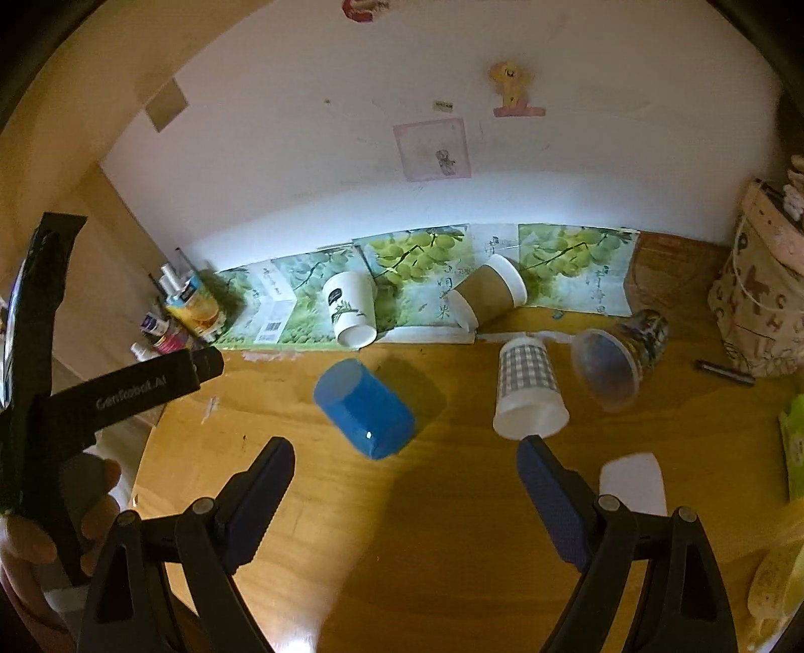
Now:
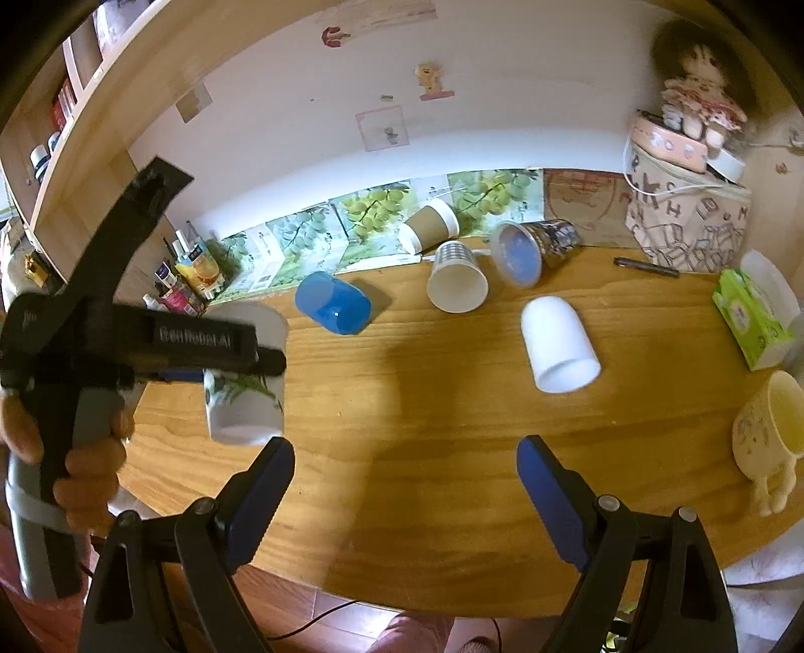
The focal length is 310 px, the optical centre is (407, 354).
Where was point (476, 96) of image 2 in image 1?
[575, 122]
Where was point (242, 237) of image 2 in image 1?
[244, 272]
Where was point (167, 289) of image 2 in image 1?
[158, 337]
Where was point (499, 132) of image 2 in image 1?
[596, 177]
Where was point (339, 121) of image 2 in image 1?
[369, 135]
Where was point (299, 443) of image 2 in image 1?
[333, 581]
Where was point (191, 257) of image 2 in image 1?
[183, 298]
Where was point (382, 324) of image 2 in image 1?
[428, 442]
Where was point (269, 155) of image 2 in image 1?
[269, 177]
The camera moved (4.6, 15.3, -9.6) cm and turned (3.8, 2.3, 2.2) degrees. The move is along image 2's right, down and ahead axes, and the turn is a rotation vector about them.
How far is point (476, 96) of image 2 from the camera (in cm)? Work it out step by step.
Match in image 1: (575, 122)
Lens distortion: too large to triangulate
Estimated depth ≈ 31.8 cm
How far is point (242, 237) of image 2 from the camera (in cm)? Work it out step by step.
Match in image 1: (244, 272)
Lens distortion: too large to triangulate
Estimated depth ≈ 57.1 cm
